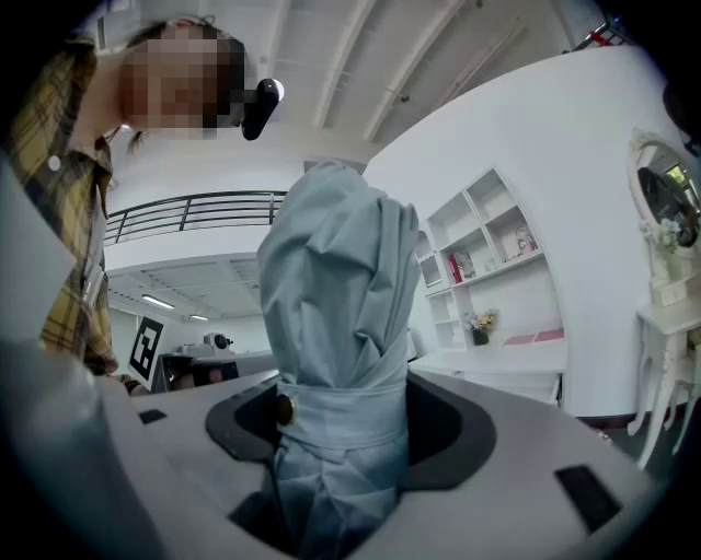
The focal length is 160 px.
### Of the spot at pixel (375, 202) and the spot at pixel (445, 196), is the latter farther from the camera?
Yes

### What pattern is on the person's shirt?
Plaid

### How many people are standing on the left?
One

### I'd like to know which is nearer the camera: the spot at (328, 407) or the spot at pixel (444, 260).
spot at (328, 407)

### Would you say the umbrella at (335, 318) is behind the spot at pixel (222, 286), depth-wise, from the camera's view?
No

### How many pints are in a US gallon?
Eight

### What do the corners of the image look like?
Dark, from fisheye vignetting

